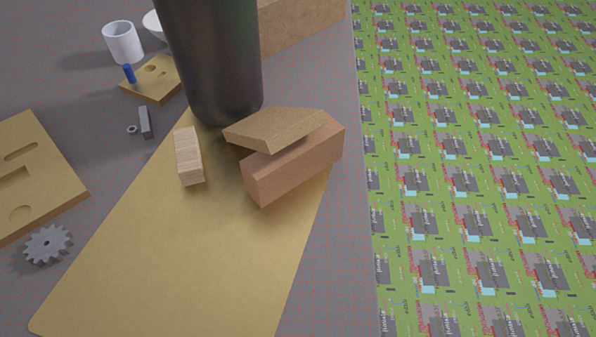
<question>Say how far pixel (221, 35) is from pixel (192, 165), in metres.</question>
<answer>0.151 metres</answer>
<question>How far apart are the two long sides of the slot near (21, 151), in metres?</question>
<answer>0.013 metres</answer>
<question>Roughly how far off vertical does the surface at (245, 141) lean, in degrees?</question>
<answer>0°</answer>
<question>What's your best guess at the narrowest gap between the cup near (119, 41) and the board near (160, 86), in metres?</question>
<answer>0.029 metres</answer>
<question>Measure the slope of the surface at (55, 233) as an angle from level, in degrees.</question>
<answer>0°</answer>
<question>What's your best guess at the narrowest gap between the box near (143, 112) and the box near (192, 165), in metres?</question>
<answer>0.036 metres</answer>
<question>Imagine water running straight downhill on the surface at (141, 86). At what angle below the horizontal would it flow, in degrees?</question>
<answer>0°</answer>
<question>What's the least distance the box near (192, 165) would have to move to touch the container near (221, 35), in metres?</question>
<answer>0.031 metres</answer>
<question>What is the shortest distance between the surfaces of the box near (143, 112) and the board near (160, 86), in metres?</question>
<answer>0.017 metres</answer>
